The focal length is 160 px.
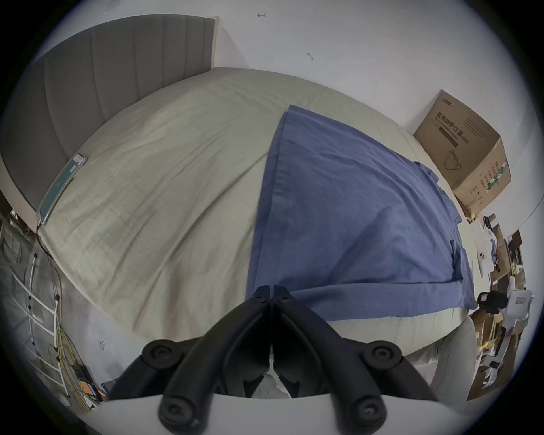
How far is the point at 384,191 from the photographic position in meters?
0.247

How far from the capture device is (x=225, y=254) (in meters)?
0.149

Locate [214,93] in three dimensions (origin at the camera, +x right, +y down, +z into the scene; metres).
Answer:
(-0.168, -0.364, 0.355)

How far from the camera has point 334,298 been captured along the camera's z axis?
14.8cm

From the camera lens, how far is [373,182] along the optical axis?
25.2 centimetres

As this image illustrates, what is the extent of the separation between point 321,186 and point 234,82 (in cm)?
55.1

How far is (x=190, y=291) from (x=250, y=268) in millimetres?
61

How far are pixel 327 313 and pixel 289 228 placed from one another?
10.2 cm

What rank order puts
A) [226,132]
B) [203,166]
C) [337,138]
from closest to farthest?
[203,166]
[226,132]
[337,138]

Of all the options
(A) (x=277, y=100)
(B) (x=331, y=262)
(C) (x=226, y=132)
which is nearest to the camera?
(B) (x=331, y=262)

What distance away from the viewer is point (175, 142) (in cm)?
21.3

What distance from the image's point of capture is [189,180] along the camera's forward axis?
0.590 ft

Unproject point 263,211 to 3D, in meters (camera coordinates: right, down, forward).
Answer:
(-0.010, -0.007, 0.180)

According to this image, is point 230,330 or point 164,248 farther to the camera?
point 164,248

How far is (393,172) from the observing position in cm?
28.6

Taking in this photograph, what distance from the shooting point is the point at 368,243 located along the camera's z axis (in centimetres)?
18.3

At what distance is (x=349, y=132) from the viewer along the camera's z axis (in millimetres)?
346

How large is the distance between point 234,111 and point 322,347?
1.280ft

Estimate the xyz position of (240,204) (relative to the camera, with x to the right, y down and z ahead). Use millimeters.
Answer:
(-36, -15, 179)

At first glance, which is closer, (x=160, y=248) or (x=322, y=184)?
(x=160, y=248)

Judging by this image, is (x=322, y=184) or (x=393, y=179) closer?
(x=322, y=184)

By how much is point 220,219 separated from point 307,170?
0.471 ft

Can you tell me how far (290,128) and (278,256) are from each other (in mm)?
256
